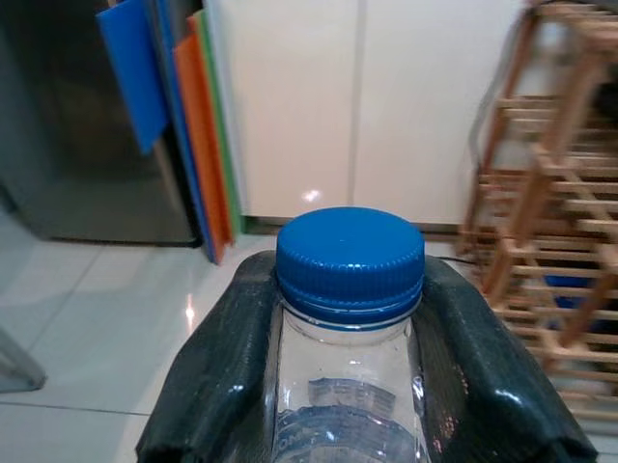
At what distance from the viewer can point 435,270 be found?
82 millimetres

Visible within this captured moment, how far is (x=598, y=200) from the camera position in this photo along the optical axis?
0.586 m

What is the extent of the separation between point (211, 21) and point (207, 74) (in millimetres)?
103

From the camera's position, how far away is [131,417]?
79.3 cm

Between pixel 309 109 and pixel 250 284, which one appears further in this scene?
pixel 309 109

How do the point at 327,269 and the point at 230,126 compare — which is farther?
the point at 230,126

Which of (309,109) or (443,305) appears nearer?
(443,305)

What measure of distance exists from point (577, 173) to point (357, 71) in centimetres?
46.2

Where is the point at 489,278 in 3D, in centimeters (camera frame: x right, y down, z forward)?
(36.7, 9.9, 82.3)

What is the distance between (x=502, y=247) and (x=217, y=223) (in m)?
0.678

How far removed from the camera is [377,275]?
0.065 metres

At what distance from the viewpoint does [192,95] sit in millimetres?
827

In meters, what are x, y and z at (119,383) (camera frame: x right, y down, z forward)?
(-0.418, 0.328, 0.839)

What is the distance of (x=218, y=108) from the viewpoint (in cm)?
89.2

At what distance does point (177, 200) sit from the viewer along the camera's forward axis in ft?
3.343

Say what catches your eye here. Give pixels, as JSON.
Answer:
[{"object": "clear water bottle", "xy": [350, 386]}]

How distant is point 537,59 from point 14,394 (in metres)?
1.296

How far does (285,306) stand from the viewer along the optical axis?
0.248 ft
